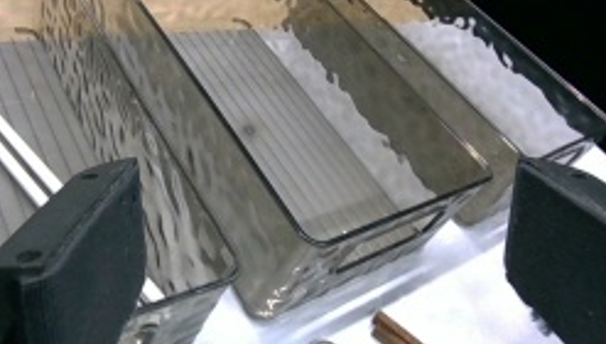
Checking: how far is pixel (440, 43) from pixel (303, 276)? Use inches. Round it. Around 15 in.
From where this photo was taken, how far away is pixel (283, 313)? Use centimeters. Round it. Around 29 cm.
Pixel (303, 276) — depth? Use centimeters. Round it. It's roughly 26 cm from the lens.
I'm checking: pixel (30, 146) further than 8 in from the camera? Yep
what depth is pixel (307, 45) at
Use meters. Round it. That's 0.43 m.
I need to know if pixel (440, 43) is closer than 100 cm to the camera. Yep
